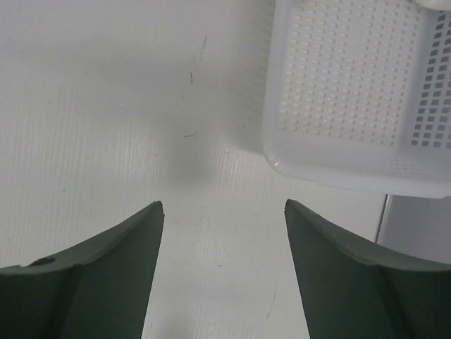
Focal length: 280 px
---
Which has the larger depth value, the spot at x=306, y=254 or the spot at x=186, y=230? spot at x=186, y=230
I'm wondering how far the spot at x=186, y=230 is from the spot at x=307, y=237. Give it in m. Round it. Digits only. 0.26
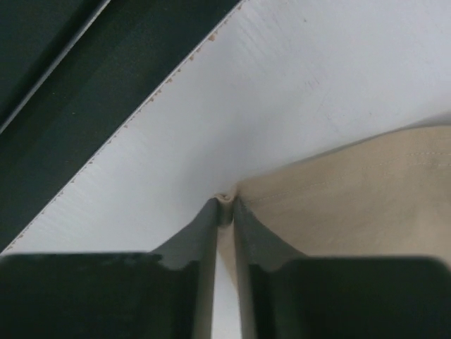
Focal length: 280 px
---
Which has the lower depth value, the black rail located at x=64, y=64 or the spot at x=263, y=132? black rail located at x=64, y=64
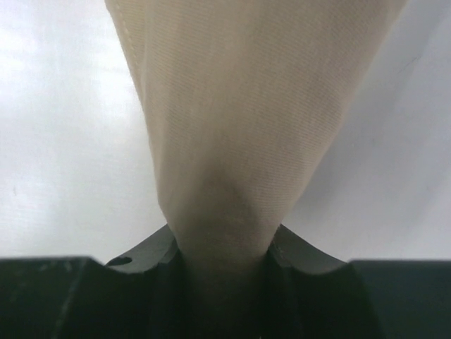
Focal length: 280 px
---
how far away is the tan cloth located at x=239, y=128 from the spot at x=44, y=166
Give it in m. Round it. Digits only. 0.13
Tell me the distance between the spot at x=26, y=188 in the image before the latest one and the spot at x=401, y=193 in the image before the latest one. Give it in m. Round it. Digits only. 0.20
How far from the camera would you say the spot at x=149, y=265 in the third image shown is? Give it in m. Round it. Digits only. 0.07
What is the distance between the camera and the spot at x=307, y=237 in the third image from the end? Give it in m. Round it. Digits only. 0.11
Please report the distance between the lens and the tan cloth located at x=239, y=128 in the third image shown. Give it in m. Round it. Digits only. 0.07
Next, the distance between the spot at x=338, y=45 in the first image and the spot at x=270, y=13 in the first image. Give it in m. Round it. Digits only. 0.09
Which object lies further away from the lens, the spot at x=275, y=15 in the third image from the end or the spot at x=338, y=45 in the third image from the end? spot at x=338, y=45 in the third image from the end
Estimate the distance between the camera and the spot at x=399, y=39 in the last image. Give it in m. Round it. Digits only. 0.11
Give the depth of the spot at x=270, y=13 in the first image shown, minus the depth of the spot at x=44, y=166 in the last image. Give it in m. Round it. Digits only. 0.17
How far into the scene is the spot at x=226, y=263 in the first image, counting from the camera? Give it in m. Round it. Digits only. 0.36
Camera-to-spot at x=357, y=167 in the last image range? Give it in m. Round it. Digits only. 0.15
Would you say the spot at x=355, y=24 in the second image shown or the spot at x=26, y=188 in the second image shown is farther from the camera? spot at x=26, y=188 in the second image shown
